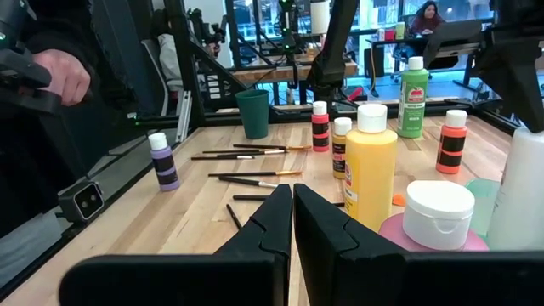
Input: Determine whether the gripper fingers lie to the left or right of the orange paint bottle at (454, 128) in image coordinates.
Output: left
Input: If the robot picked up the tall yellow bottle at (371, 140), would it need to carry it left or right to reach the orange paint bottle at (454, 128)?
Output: right
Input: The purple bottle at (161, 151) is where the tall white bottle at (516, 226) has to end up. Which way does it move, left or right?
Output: left
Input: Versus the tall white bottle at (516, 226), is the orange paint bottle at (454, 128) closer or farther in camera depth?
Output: farther
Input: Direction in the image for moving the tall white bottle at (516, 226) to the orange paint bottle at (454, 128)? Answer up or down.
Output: up
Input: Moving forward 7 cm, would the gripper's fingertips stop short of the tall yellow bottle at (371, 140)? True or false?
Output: true
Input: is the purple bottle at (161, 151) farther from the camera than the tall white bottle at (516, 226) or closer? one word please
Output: farther
